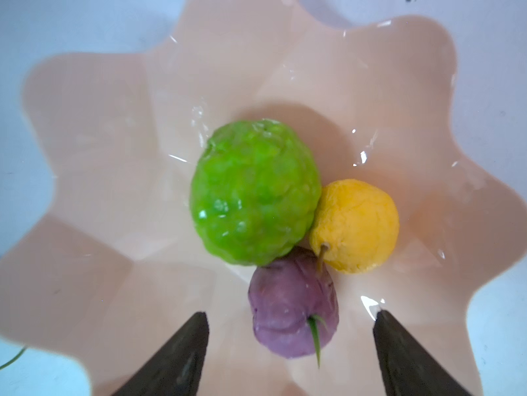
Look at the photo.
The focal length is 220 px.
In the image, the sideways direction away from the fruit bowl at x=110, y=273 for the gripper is right.
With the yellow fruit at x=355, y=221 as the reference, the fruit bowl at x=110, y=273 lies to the left in the picture.
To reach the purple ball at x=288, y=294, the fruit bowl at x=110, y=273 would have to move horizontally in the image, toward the right.
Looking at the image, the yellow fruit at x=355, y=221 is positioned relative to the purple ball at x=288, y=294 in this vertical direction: up.
